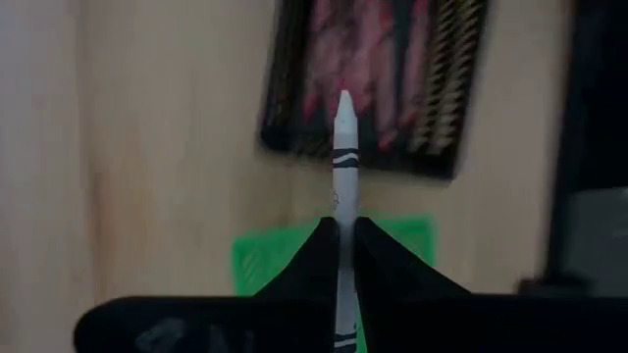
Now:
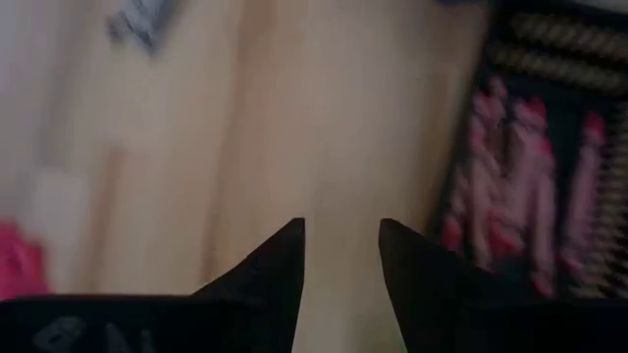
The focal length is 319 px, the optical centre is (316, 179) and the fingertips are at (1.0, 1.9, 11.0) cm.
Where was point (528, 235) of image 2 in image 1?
[375, 86]
